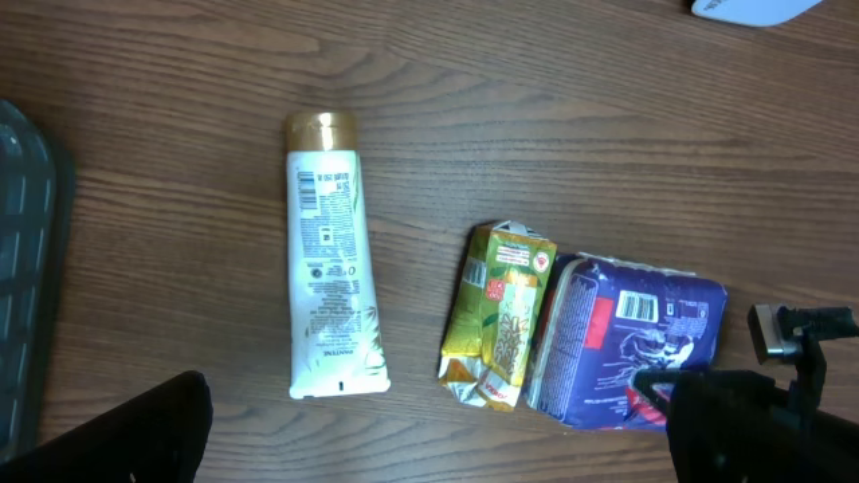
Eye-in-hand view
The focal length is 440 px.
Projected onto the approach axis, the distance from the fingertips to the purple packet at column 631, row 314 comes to 0.19 m.
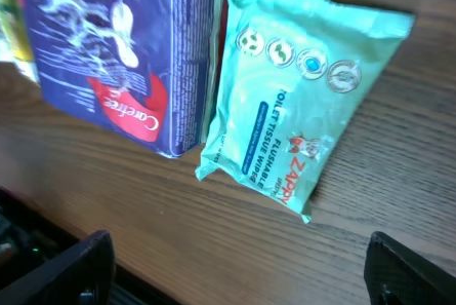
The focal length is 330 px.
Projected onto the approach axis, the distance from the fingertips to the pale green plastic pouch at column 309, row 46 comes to 0.08 m.
